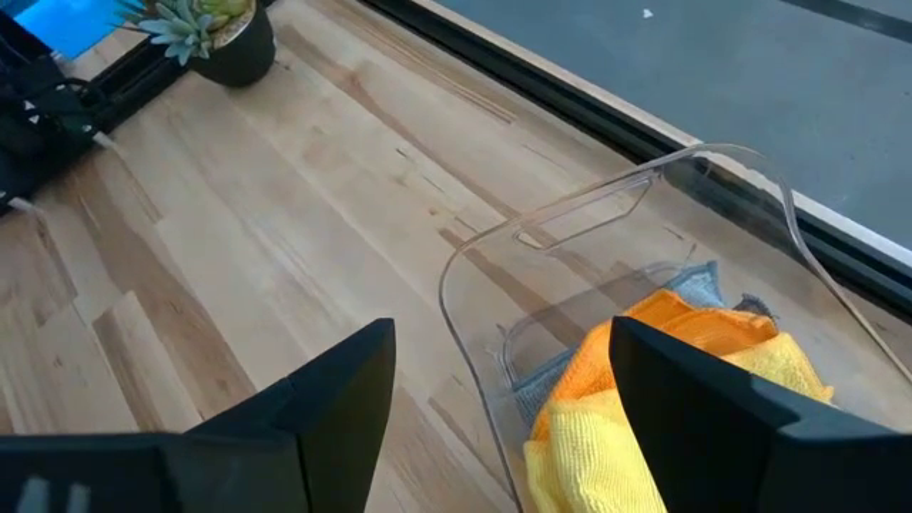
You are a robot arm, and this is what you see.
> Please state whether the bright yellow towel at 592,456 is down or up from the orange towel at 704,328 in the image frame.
down
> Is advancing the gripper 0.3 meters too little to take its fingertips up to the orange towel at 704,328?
nope
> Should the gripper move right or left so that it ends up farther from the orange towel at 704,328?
left
